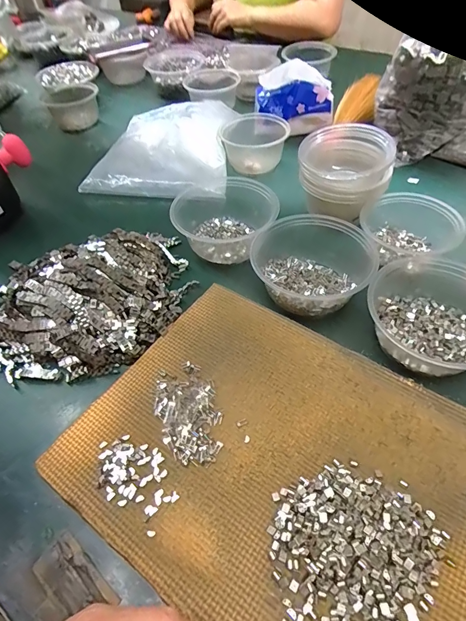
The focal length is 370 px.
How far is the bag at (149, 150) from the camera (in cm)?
65.2
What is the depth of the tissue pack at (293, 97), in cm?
67.3
